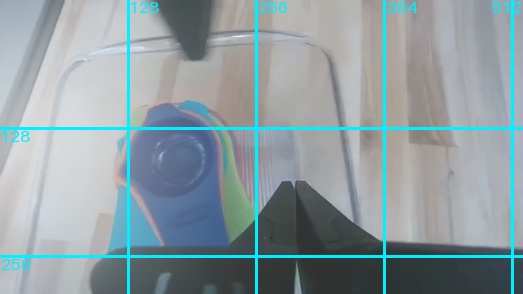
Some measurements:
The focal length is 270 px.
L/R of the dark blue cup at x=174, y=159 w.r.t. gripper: Left
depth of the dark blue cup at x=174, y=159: 16.7 centimeters
